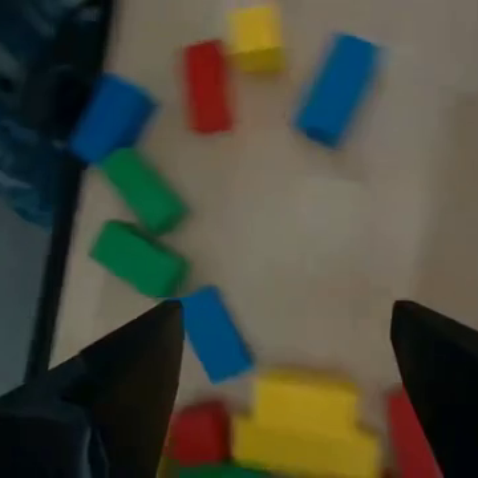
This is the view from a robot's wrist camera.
The distance between the lens and the red block at (x=206, y=71) is 29.1 centimetres.
Measured end to end, the green block at (x=156, y=203) is approximately 6.5 centimetres.
The actual distance between the green block at (x=156, y=203) and the red block at (x=206, y=71) is close to 9.7 centimetres.
In reality, the blue block at (x=351, y=65) is 2.9 centimetres wide.
The red block at (x=206, y=71) measures 2.8 centimetres across.
